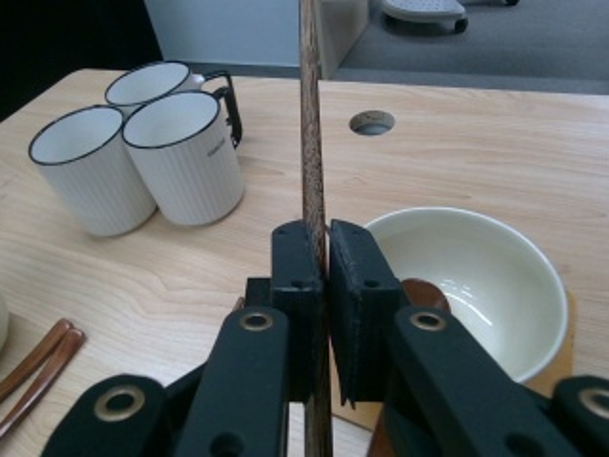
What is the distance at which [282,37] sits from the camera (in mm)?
1657

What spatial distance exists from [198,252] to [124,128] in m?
0.123

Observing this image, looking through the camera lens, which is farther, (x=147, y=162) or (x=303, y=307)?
(x=147, y=162)

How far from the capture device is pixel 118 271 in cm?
36.2

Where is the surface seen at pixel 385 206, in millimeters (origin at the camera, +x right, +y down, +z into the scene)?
(71, -19, 371)

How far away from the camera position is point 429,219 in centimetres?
27.0

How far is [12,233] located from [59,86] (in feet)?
1.163

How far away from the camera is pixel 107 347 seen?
0.309 meters

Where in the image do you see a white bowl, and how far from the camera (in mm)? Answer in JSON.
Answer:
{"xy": [490, 286], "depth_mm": 267}

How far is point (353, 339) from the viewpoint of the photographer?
7.7cm

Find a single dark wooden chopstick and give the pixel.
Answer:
(311,115)

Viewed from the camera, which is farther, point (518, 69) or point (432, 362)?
point (518, 69)

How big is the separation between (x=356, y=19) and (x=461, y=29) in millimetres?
464

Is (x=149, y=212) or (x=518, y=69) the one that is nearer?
(x=149, y=212)

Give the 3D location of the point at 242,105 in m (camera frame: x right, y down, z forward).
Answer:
(-0.080, -0.158, 0.528)

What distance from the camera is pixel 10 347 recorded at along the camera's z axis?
320 millimetres

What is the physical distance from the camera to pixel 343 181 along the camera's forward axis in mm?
401

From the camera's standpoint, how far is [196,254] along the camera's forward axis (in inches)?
14.29

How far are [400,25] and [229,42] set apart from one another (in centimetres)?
83.1
